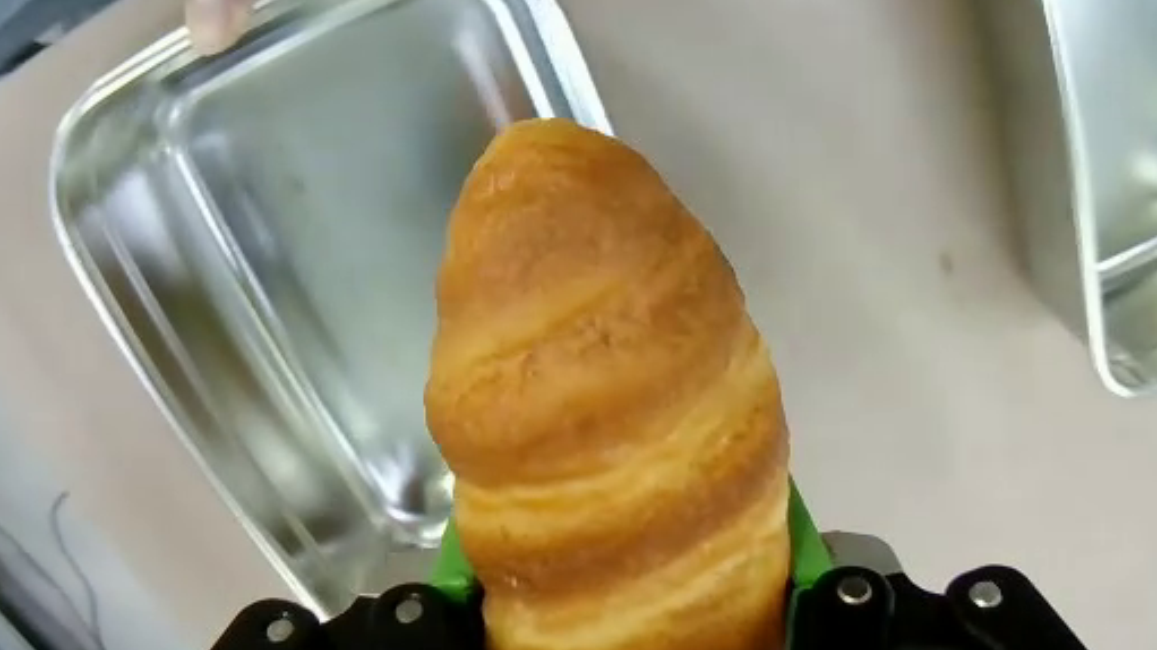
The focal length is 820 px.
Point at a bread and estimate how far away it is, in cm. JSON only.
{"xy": [605, 415], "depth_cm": 9.7}
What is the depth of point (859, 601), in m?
0.10
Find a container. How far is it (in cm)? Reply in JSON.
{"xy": [254, 195], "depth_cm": 22.3}
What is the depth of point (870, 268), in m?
0.25
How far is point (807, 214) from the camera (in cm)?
23.8
